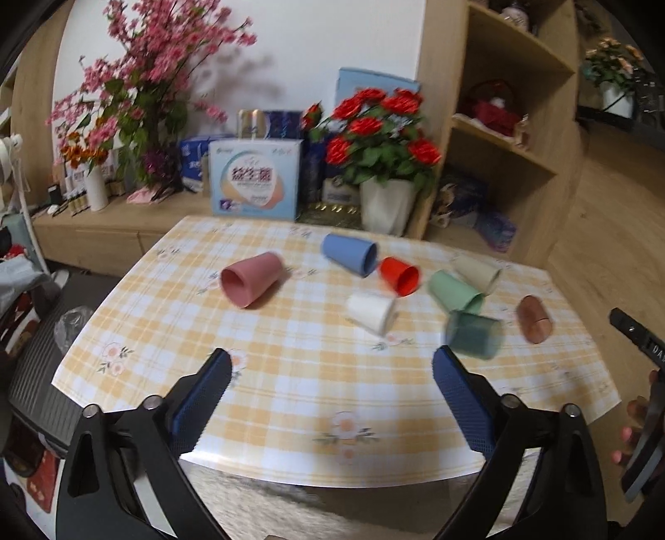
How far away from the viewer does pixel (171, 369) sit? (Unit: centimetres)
28.6 cm

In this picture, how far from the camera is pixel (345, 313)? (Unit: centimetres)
40.2 cm

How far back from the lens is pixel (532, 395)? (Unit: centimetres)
30.1 cm

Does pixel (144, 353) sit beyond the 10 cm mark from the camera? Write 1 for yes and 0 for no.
1

